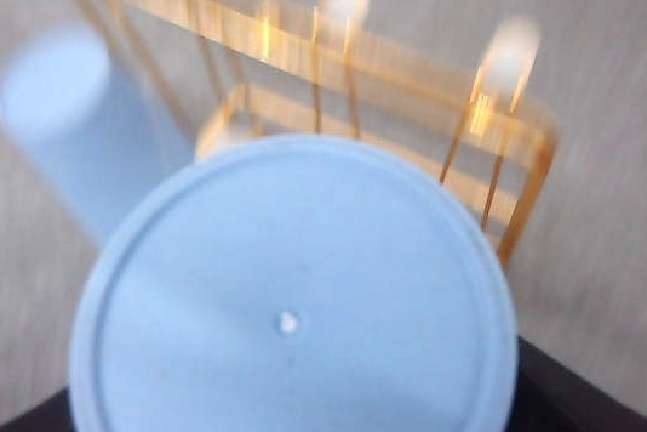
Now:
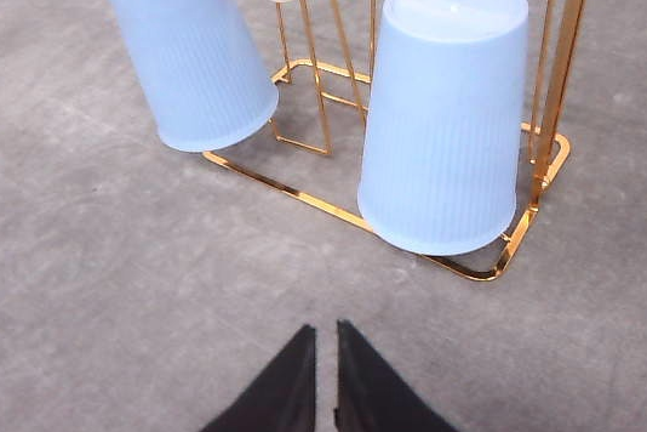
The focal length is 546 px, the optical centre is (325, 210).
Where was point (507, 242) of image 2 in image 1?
hidden
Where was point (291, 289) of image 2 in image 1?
hidden
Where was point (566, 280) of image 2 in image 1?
hidden
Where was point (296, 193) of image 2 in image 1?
hidden
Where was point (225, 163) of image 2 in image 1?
hidden
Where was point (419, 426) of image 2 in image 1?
on the gripper
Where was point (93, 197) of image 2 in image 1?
[34, 288]
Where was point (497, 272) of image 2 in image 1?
hidden
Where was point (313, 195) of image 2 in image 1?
hidden
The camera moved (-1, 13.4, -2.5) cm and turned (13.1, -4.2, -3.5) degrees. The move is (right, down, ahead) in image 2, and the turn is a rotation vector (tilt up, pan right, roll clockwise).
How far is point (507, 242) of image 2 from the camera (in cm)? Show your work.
Match in image 1: hidden, so can't triangulate
Depth ≈ 31.3 cm
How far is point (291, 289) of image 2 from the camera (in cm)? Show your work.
Match in image 1: hidden, so can't triangulate
Depth ≈ 31.4 cm
